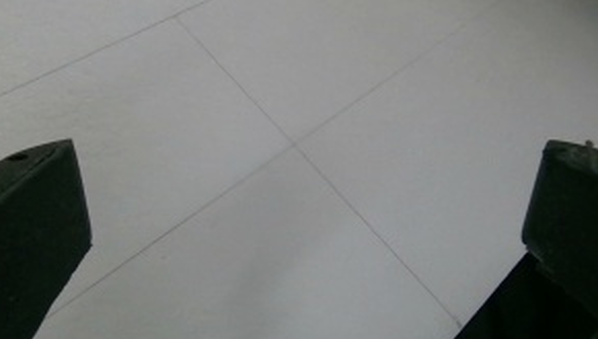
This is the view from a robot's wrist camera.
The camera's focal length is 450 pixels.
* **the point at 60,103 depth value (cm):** 19.1
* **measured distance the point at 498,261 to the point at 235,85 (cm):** 14.8
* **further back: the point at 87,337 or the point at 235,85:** point at 235,85
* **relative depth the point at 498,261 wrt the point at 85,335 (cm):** 5.5
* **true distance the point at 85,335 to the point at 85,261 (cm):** 2.7
